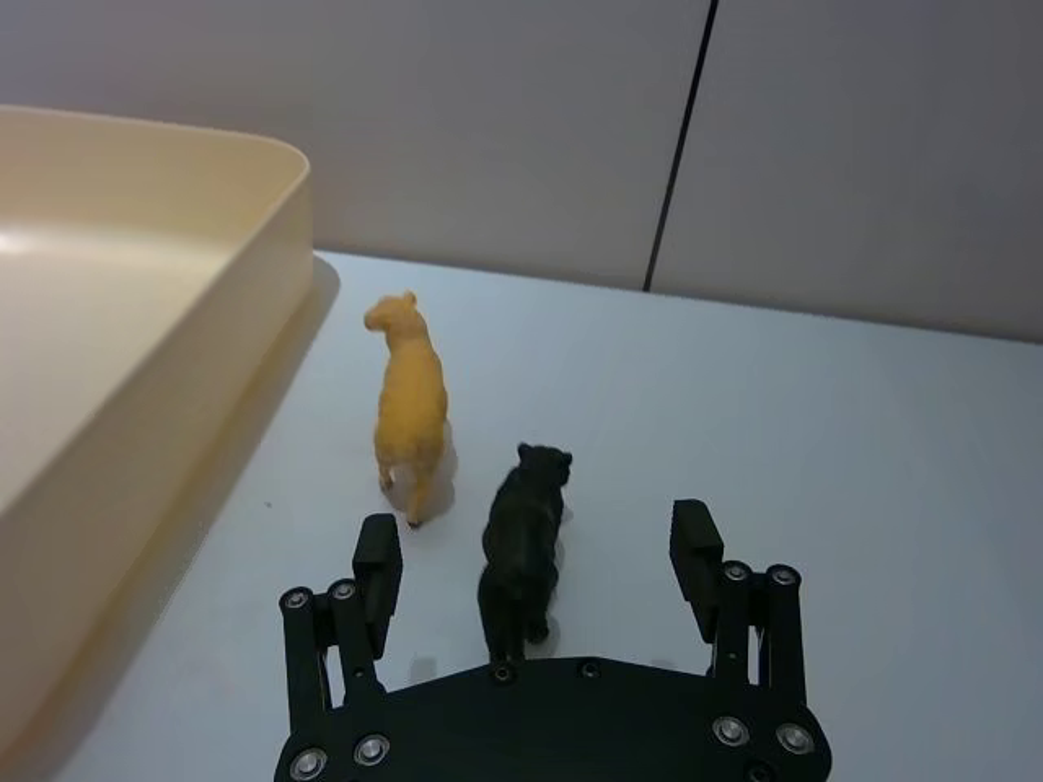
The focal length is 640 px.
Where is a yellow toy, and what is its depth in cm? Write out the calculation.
Position in the image: (413, 401)
Opposite edges: (401, 296), (418, 525)
Span in pixels = sqrt((418 - 401)**2 + (525 - 296)**2) = 230 px
Physical span ~ 10.0 cm
Depth = focal length * physical span / span in pixels = 640 * 10.0 / 230 = 27.8 cm
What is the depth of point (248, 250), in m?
0.277
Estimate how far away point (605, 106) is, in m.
0.372
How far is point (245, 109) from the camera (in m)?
0.389
